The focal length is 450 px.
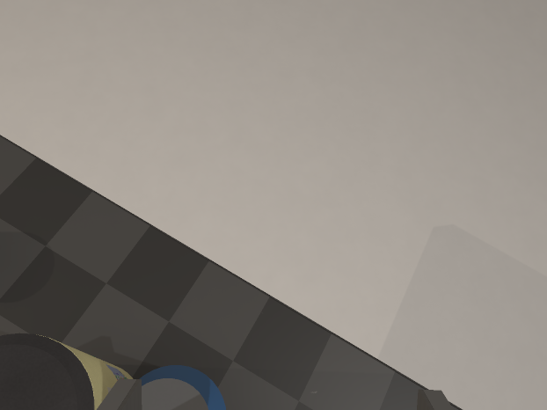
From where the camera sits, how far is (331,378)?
0.284 meters

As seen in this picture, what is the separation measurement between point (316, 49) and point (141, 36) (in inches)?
21.08

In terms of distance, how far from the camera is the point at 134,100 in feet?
4.118

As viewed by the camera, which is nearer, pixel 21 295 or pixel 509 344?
pixel 21 295

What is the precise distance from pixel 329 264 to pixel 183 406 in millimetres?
1014

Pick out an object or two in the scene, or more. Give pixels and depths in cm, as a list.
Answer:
- can [49,378]: 14.3 cm

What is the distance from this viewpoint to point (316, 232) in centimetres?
117.2

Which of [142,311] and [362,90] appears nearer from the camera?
[142,311]

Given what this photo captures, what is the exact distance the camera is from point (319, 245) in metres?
1.160

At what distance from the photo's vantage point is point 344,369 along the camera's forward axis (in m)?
0.287

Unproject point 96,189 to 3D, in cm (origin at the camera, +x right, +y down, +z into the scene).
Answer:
(-44.6, -3.9, 113.5)

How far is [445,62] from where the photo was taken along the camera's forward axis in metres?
1.483

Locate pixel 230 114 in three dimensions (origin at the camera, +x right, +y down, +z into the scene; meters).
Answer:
(-0.121, -0.256, 1.281)

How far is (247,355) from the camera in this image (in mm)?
283

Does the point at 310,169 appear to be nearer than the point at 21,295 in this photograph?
No

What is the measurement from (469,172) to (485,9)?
70.2 centimetres

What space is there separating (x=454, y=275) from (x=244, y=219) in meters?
0.571

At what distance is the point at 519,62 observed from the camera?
1.532 m
